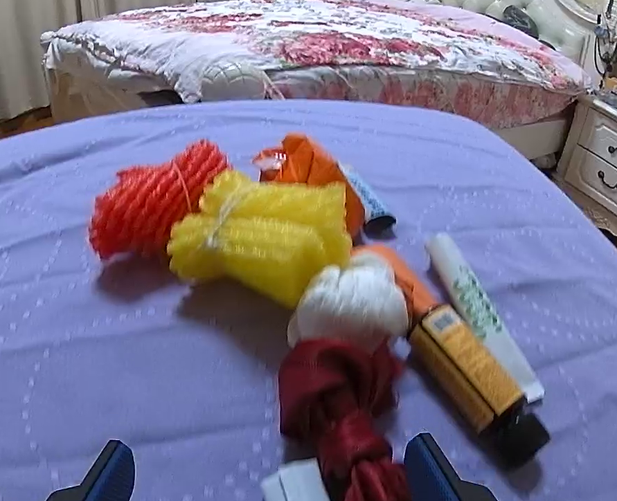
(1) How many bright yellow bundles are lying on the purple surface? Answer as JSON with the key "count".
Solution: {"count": 1}
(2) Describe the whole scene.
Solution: Several small items, including red and yellow bundles, tubes and knotted fabric-like objects, lie on a surface covered in purple cloth. Behind them is a bedroom with a floral-covered bed and a pale cabinet with drawers. The tips of a dark gripper show at the bottom edge.
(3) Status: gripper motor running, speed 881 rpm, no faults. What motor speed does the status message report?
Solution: The reported motor speed is 881 rpm.
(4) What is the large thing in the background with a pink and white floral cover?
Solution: A bed
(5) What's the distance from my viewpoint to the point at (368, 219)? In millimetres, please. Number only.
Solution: 239
